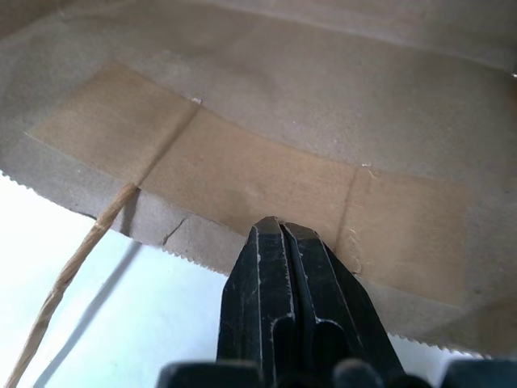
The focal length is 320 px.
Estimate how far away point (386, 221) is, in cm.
10.6
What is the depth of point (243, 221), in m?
0.106
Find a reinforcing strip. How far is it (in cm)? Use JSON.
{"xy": [243, 182], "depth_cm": 11.5}
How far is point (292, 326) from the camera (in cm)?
5.9
